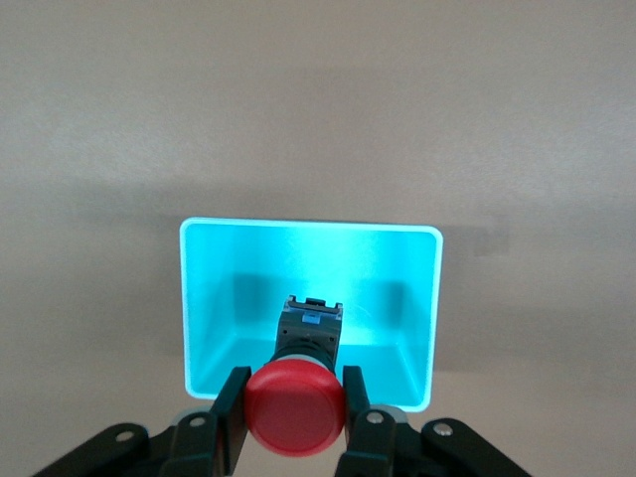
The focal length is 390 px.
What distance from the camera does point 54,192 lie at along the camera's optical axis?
292mm

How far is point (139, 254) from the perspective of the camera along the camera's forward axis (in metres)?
0.296

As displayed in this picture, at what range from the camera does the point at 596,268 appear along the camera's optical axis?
0.905 feet

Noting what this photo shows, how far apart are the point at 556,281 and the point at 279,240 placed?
8.08 inches

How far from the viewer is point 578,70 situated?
0.254 m

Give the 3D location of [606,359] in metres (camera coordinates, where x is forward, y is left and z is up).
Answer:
(0.287, -0.215, -0.088)

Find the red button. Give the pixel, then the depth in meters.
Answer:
(295, 407), 0.147 meters

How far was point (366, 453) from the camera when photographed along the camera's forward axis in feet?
0.306

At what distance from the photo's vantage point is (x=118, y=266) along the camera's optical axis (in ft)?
0.982

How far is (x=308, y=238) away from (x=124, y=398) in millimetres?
207

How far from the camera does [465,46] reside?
25.6 cm

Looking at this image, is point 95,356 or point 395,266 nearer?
point 395,266

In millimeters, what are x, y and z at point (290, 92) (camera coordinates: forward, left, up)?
(268, 21, 105)

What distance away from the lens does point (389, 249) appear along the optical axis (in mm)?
285

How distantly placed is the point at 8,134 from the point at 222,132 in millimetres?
163

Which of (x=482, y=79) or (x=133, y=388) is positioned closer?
(x=482, y=79)

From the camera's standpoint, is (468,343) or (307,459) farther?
(307,459)

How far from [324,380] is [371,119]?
0.613 feet
